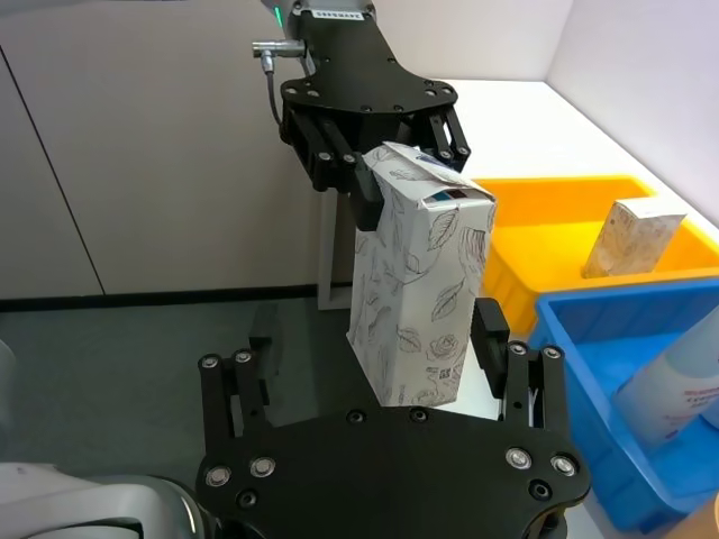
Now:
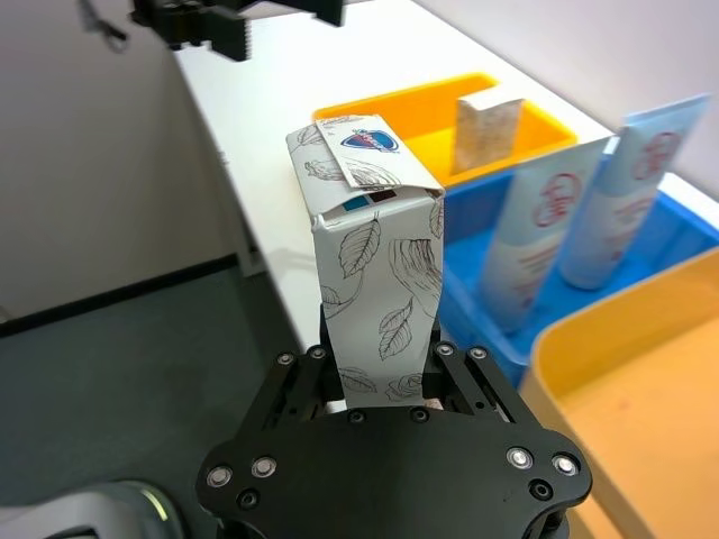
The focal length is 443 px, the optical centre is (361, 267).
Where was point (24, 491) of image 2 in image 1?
[73, 459]
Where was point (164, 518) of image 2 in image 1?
[193, 531]
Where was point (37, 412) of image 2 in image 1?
[103, 388]
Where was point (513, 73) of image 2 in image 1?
[655, 180]
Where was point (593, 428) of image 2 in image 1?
out of view
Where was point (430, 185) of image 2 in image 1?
moved
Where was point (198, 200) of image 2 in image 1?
[297, 228]
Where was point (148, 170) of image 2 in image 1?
[262, 191]
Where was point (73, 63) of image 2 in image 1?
[230, 87]
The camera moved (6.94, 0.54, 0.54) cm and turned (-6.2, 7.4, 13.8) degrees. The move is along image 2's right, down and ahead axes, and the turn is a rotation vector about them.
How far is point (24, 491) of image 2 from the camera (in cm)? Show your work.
In image 1: (73, 459)
Lens distortion: small
Without the rotation = (73, 459) rotated by (6.2, -7.4, -13.8) degrees = (55, 490)
Shift in x = 55 - 24 = 31 px
Pixels from centre = 55 - 361 = -306 px
Depth = (focal length * move right - pixels from centre * move ahead) / shift = (443 * 6.94 - (-306) * 0.54) / 31 = (3074.42 - (-165.24)) / 31 = 3239.66 / 31 = 104.5 cm
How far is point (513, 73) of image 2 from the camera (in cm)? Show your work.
In image 1: (655, 180)
Lens distortion: small
Without the rotation = (655, 180) rotated by (6.2, -7.4, -13.8) degrees = (555, 78)
Shift in x = 555 - 513 = 42 px
Pixels from centre = 555 - 361 = 194 px
Depth = (focal length * move right - pixels from centre * move ahead) / shift = (443 * 6.94 - 194 * 0.54) / 42 = (3074.42 - 104.76) / 42 = 2969.66 / 42 = 70.7 cm
